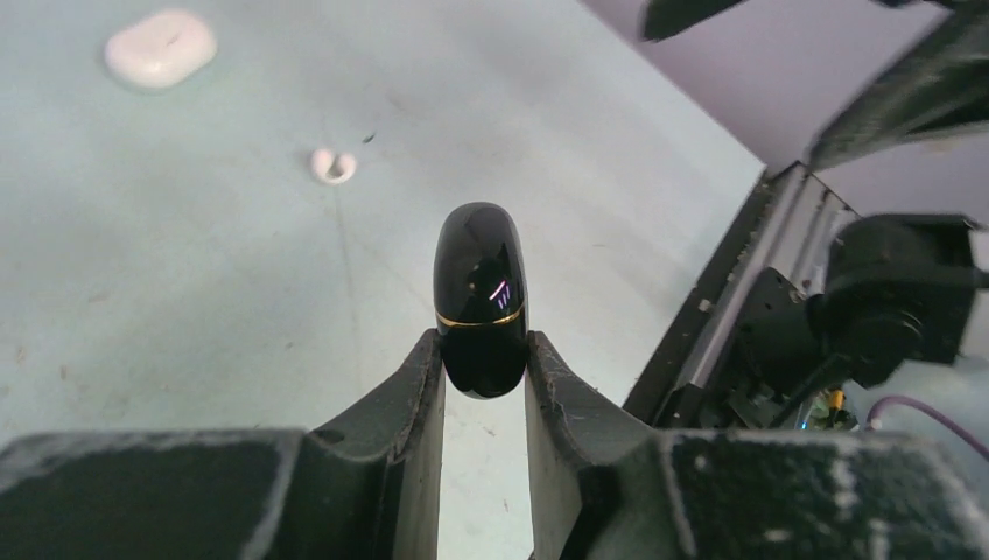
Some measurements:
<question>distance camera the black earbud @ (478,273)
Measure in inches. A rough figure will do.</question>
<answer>About 5 inches from the camera.</answer>
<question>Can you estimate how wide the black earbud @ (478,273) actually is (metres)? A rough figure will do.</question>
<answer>Best guess: 0.02 metres.</answer>
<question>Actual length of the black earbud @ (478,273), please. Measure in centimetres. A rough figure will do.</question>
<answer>Somewhere around 5 centimetres.</answer>
